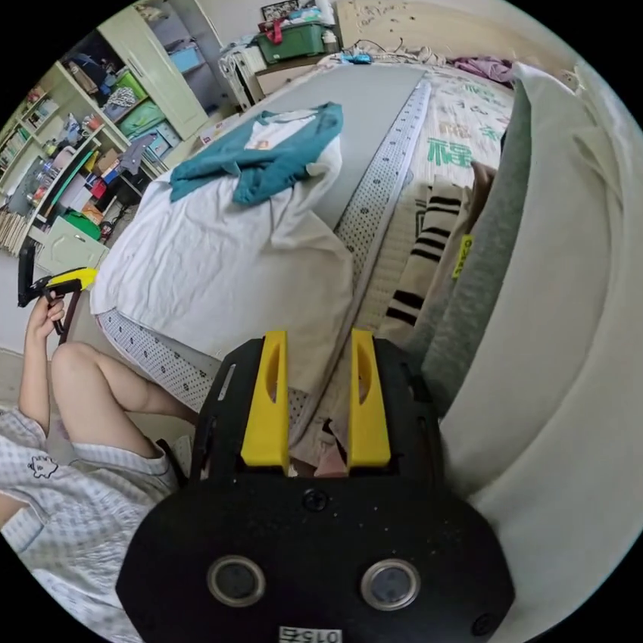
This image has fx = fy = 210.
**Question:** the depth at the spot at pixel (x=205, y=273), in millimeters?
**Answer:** Around 318 millimeters

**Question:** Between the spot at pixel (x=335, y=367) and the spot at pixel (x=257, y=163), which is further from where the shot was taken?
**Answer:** The spot at pixel (x=257, y=163)

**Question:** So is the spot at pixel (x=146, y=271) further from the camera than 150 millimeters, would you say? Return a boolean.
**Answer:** True

